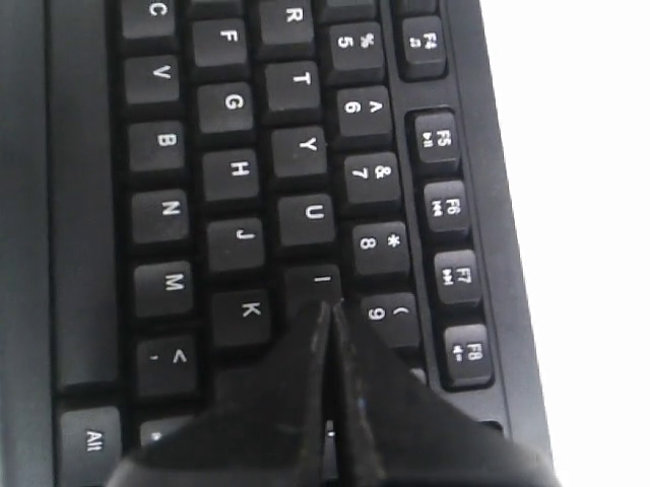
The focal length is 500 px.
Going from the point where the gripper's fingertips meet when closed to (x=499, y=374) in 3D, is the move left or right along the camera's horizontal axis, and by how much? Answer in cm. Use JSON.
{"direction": "right", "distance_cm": 4.4}

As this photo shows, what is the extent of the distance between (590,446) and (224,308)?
4.63 inches

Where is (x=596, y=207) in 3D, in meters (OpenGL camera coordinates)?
(0.087, 0.005, -0.162)

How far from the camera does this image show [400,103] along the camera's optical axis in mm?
141

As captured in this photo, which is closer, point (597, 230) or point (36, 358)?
point (36, 358)

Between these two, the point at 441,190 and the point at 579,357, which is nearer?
the point at 441,190

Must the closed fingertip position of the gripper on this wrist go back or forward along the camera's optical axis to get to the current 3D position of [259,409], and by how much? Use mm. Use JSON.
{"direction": "back", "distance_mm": 50}

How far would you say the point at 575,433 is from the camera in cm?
15.3

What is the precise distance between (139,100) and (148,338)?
0.063 metres

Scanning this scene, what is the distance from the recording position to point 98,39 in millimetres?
139

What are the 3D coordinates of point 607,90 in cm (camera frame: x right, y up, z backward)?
(9.4, 4.4, -16.7)

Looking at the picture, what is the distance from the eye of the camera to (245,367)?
5.05 inches

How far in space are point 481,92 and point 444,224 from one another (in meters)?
0.041

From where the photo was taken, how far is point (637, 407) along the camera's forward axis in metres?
0.154

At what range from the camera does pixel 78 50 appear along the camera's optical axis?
139mm

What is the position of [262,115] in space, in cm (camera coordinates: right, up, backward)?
(-1.7, 3.0, -13.7)

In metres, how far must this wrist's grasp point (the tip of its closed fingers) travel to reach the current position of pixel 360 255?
0.029

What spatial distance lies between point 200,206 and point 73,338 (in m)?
0.046

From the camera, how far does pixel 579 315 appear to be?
157 mm

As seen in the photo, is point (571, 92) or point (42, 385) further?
point (571, 92)

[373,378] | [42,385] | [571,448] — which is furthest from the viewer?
[571,448]

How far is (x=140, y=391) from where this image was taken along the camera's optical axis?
0.126 m

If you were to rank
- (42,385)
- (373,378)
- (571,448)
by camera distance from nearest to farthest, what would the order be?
(373,378), (42,385), (571,448)

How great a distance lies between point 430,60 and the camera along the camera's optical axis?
140 millimetres

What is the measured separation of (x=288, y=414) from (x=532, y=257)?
113mm

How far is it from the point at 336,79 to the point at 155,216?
0.202ft

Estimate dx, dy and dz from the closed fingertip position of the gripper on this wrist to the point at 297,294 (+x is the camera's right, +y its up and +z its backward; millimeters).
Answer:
(-9, 15, -10)
